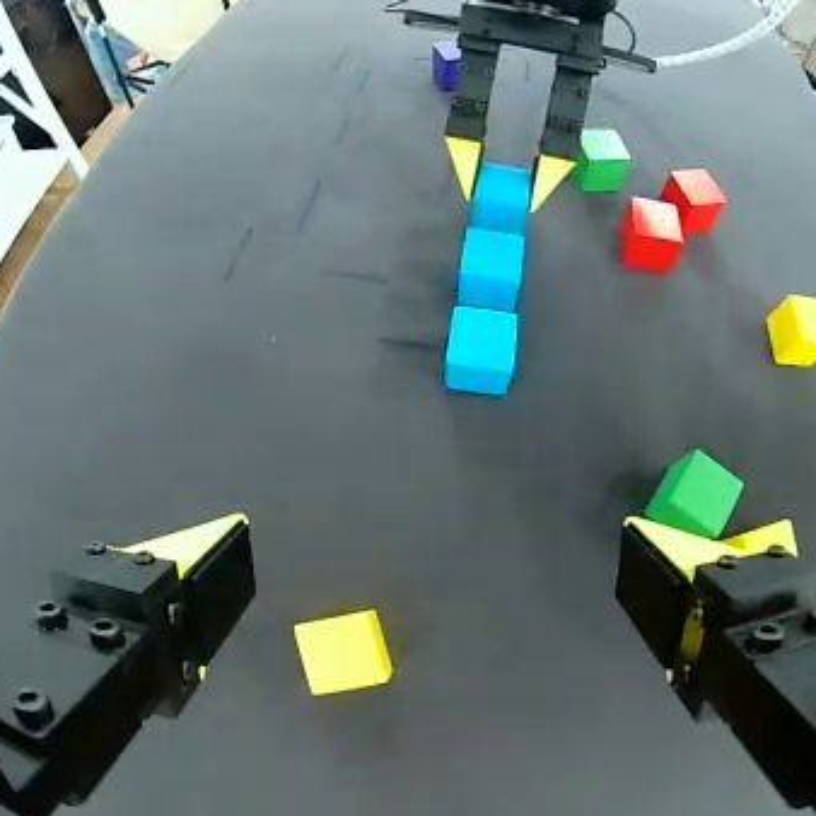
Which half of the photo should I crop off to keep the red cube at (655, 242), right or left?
Left
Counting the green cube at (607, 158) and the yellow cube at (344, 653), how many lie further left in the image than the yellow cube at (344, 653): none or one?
None
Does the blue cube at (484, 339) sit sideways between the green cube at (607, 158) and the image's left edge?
Yes
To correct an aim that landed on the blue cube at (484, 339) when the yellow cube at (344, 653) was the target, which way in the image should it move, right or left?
Left
